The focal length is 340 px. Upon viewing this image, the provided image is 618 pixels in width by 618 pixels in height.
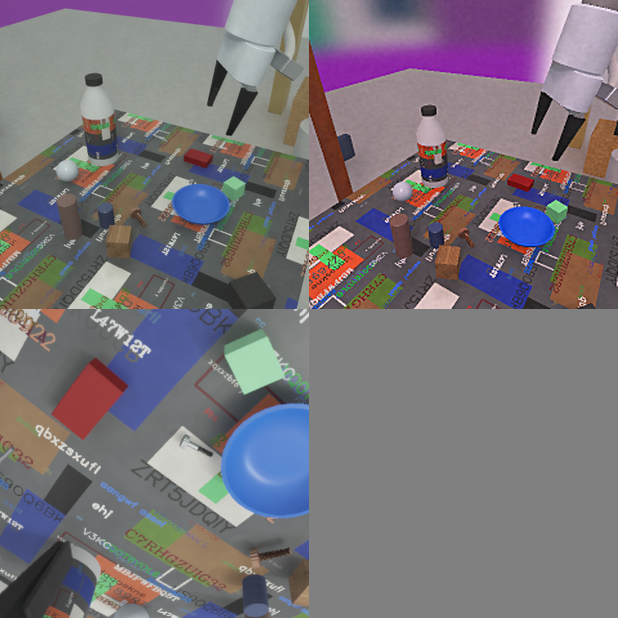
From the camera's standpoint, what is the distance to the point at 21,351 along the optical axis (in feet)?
0.728

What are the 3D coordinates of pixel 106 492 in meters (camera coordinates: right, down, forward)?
(-0.040, 0.023, 0.276)

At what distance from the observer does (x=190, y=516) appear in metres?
0.276

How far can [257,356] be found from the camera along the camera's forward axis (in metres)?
0.172

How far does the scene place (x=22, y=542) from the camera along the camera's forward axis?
0.336 metres

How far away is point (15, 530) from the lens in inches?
12.87

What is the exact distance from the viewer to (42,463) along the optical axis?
0.892 ft

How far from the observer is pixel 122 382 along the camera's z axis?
22.0cm

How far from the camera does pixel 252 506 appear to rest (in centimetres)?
23.5

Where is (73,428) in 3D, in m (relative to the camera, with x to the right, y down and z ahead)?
(-0.057, -0.024, 0.231)

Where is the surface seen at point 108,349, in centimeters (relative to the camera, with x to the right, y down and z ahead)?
(-3.2, -7.4, 21.1)

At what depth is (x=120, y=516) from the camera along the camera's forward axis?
0.948 ft
